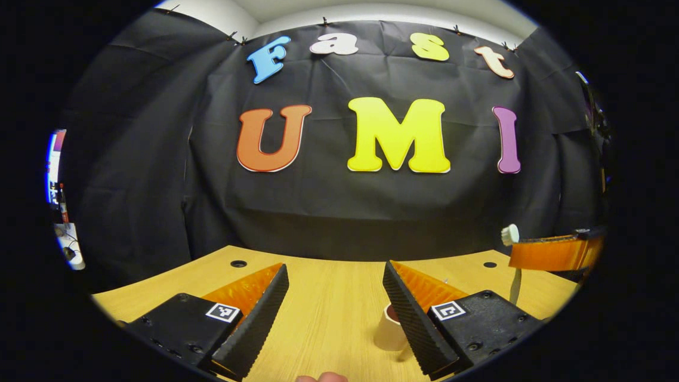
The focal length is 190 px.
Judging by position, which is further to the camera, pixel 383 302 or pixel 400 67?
pixel 400 67

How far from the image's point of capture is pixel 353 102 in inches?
22.90

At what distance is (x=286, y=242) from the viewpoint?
58.8cm

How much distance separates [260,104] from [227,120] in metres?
0.149

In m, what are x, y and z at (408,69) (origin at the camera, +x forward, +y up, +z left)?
(0.571, 0.540, -0.272)

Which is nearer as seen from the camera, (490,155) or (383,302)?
(383,302)

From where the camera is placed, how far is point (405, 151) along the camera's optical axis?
56.9 cm

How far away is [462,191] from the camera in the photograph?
1.810 ft

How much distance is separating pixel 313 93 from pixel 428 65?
501 mm

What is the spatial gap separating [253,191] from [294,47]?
2.532 feet

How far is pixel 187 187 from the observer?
0.558 m

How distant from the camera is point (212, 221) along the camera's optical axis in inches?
23.58

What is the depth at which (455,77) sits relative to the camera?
0.546 meters

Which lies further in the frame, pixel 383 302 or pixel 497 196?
pixel 497 196

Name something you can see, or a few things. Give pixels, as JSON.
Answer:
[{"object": "toothbrush", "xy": [516, 285]}, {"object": "cup", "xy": [389, 330]}]

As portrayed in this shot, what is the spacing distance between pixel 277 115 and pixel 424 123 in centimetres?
51.4

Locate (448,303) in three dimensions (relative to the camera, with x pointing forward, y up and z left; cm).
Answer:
(6.6, -6.2, -5.3)

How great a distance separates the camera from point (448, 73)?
54.9 centimetres
